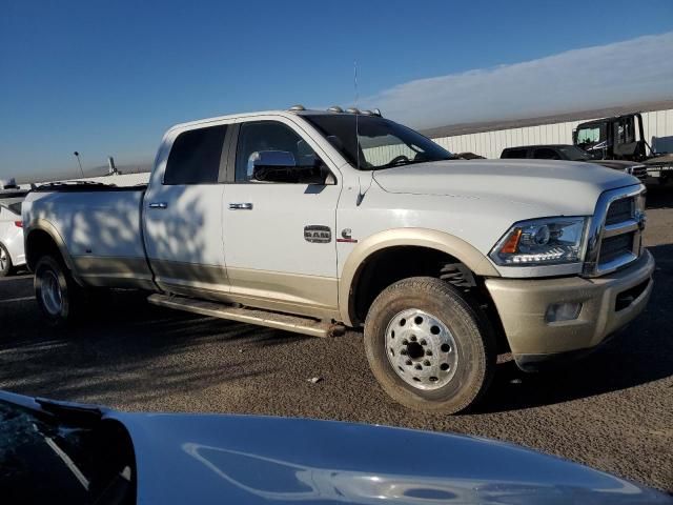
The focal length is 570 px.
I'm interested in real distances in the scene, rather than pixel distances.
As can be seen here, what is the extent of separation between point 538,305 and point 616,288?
1.73ft

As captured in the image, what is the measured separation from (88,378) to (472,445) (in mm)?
4037

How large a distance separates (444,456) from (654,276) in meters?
5.96

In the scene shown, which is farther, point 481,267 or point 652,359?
point 652,359

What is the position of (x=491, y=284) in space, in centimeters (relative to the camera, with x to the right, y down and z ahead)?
(93, 19, 341)

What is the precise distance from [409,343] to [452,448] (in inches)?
75.3

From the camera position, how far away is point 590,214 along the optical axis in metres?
3.34

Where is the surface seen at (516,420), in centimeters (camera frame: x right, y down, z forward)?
(113, 105, 358)

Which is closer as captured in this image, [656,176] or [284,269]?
[284,269]

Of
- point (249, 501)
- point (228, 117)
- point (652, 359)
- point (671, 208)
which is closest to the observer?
point (249, 501)

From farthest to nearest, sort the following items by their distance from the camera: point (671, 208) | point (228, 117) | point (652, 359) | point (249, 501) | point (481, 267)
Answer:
point (671, 208), point (228, 117), point (652, 359), point (481, 267), point (249, 501)

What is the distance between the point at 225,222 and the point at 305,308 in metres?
1.03

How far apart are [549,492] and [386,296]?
2.27 meters

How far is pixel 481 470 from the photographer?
168cm

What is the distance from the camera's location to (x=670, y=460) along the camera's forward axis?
2982 mm

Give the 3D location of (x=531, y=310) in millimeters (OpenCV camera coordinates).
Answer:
(1129, 338, 3307)

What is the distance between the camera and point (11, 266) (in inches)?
423

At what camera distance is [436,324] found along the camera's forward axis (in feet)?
11.9

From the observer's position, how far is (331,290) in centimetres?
419

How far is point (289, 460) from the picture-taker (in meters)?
1.67

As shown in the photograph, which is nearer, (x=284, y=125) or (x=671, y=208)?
(x=284, y=125)

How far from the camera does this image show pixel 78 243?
6223mm

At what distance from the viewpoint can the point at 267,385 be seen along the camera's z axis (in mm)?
4473
